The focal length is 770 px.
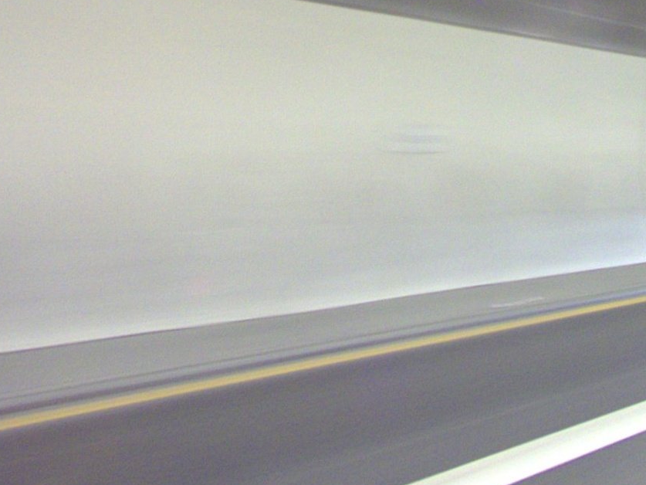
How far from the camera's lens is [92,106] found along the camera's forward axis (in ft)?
21.8

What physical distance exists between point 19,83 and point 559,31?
6.51m

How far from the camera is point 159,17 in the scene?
22.1 ft

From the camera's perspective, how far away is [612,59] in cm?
1037

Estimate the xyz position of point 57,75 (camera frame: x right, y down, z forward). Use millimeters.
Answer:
(-2169, -1334, 6452)

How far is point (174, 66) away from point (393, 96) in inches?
101

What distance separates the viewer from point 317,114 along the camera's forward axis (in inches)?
311

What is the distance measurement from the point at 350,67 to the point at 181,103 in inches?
75.0

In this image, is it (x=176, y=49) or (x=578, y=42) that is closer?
(x=176, y=49)

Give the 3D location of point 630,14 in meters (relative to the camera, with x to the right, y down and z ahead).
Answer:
(4.33, -3.07, 10.19)

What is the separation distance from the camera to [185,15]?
6.87 metres

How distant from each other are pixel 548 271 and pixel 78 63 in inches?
245

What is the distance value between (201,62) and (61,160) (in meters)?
1.48

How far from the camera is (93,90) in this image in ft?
21.7

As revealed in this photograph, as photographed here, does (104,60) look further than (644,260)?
No

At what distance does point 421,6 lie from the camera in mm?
8205

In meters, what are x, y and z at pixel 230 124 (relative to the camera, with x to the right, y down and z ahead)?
(-0.87, -1.08, 7.36)

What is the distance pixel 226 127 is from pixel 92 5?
62.7 inches

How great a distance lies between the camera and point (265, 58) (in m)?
7.43

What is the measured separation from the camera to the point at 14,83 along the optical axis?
6282 mm

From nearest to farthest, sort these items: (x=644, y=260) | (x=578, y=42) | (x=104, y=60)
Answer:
1. (x=104, y=60)
2. (x=578, y=42)
3. (x=644, y=260)

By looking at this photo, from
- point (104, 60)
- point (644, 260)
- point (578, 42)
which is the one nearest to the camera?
point (104, 60)
